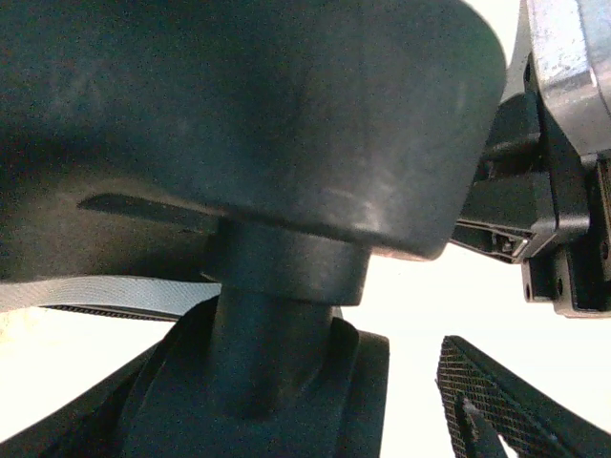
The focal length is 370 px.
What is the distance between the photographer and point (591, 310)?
12.4 cm

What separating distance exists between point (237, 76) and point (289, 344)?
4.5 centimetres

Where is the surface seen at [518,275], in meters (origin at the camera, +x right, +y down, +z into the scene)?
(0.160, 0.035, 0.279)

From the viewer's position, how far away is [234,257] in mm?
65

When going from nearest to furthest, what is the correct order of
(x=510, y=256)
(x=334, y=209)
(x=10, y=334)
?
(x=334, y=209), (x=510, y=256), (x=10, y=334)

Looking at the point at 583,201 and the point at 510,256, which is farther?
the point at 510,256

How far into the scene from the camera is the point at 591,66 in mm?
71

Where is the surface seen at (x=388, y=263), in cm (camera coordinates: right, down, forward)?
(5.7, 2.4, 26.3)

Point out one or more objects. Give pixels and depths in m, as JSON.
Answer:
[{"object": "black wheel", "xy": [248, 123], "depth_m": 0.054}]

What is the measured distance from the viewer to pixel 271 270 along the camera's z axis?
0.062 m

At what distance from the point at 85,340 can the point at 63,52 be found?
227mm

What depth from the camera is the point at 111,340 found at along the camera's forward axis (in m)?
0.231

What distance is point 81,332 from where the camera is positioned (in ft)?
0.750

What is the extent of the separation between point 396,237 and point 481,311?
24.7 centimetres

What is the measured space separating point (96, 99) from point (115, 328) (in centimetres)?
21.7

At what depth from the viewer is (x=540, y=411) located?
58 mm

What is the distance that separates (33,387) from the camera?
0.734 feet

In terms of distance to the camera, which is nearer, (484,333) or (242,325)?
(242,325)
